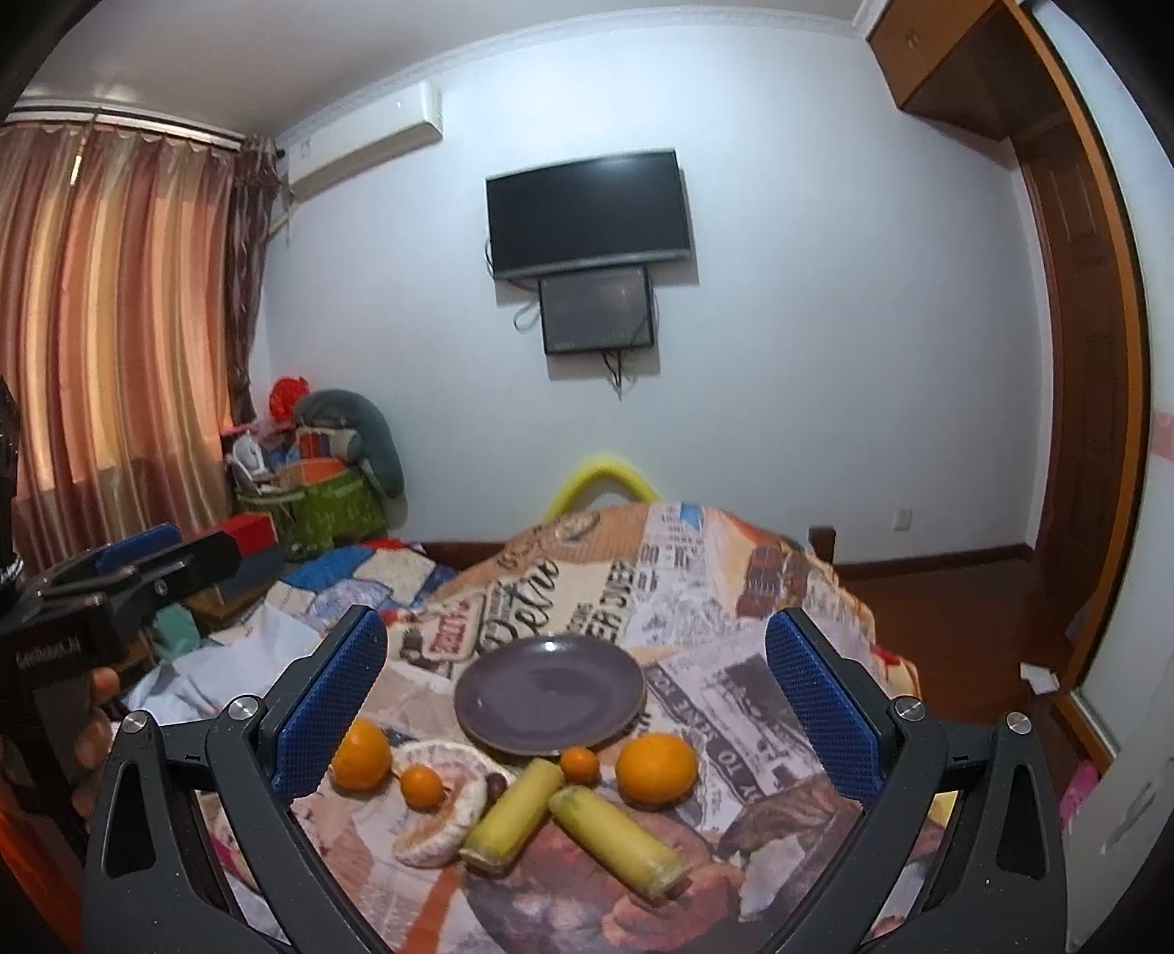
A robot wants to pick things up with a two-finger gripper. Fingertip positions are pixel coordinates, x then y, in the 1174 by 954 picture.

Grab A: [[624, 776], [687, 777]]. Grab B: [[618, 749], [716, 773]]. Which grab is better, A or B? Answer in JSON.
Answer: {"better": "B", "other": "too_narrow"}

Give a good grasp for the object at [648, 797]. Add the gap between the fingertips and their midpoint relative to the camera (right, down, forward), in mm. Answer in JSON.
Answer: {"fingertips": [[602, 775], [709, 777]], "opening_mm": 87, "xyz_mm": [65, 230, 304]}

